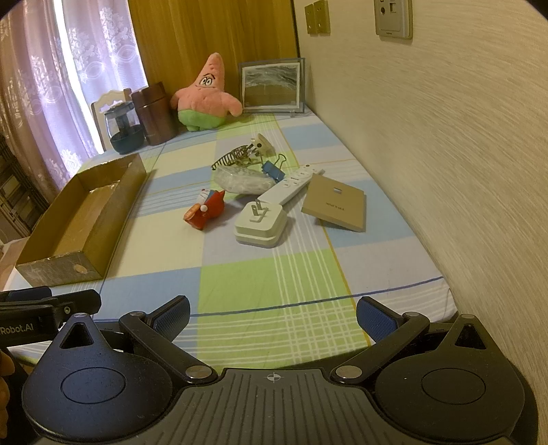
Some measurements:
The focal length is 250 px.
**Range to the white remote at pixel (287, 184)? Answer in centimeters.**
about 40.4 cm

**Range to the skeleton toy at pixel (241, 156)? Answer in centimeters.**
about 50.6 cm

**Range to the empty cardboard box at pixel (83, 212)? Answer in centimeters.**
about 49.4 cm

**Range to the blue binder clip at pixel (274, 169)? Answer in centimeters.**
about 42.7 cm

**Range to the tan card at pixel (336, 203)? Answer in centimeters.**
about 35.0 cm

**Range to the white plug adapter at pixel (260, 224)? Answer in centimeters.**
about 33.1 cm

